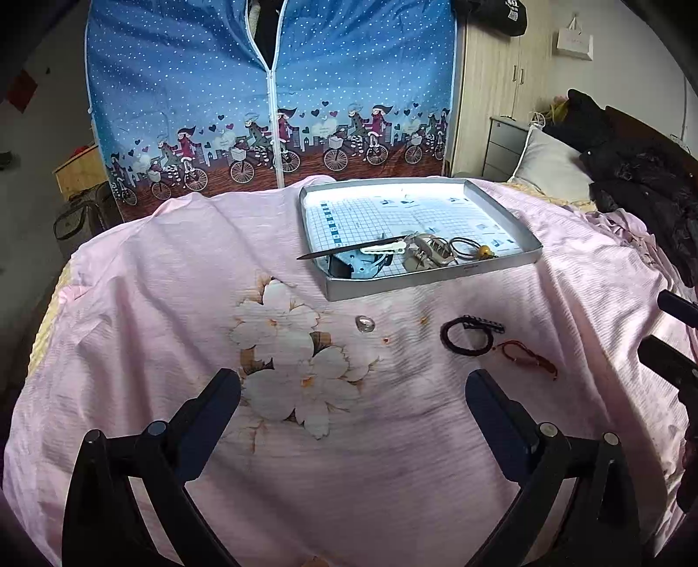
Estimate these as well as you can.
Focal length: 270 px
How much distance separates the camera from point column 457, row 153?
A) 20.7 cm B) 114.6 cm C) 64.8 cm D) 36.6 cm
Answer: B
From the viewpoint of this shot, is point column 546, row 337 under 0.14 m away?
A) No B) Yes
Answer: A
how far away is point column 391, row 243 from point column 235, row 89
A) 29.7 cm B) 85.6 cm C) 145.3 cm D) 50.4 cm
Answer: B
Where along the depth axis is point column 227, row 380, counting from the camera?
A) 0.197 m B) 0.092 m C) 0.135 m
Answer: B
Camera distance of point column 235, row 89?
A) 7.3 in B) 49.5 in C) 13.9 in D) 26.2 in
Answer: D
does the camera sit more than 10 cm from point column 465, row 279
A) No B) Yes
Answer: B
